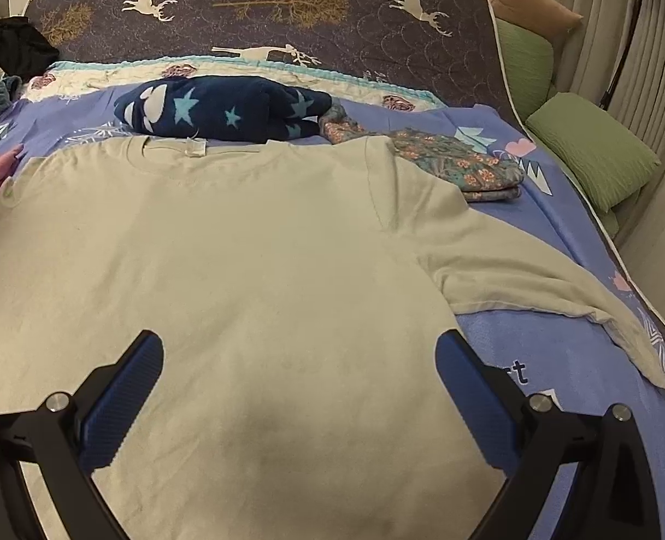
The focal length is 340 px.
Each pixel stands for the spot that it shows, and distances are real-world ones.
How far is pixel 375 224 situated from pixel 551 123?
112.6cm

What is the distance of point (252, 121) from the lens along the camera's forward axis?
0.378 metres

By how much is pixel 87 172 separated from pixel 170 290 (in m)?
0.205

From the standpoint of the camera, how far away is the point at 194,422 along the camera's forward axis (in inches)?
6.05

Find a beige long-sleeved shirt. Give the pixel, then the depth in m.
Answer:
(243,245), 0.247 m

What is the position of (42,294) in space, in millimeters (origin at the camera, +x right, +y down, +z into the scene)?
(-206, 24, 175)

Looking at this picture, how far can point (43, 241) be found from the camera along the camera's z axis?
0.207m

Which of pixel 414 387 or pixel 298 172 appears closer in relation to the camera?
pixel 414 387

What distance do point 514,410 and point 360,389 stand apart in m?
0.122

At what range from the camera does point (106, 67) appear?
69.1cm

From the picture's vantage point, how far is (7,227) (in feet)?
0.668

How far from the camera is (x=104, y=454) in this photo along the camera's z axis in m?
0.061

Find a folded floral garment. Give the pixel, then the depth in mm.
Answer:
(462, 163), 358 mm

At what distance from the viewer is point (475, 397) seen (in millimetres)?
87

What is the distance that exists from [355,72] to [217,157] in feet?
2.231

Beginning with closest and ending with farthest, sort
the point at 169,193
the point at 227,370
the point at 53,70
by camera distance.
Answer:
the point at 227,370, the point at 169,193, the point at 53,70

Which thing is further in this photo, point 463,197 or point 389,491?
point 463,197

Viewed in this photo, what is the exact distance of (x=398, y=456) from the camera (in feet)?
0.525

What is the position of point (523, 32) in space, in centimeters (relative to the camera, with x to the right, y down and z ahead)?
(81.2, -91.2, 94.0)
